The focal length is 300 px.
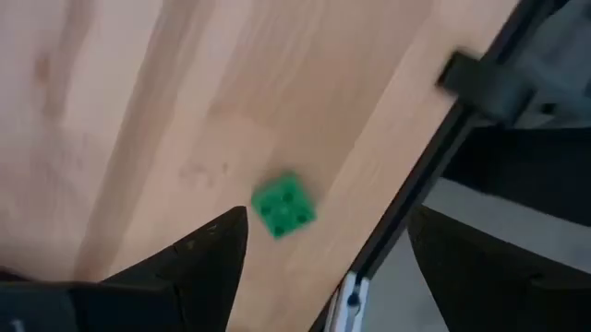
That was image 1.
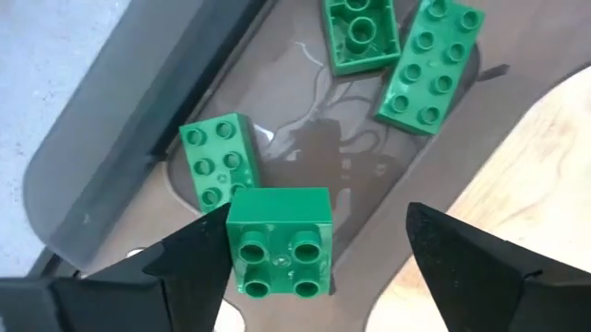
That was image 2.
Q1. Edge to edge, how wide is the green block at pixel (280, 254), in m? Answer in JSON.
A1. {"answer_m": 0.031}

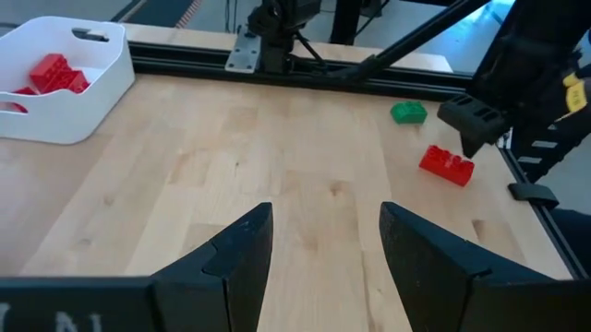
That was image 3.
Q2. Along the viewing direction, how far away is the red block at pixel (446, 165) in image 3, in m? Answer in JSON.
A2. {"answer_m": 0.393}

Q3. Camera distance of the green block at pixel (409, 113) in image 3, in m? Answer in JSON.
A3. {"answer_m": 0.466}

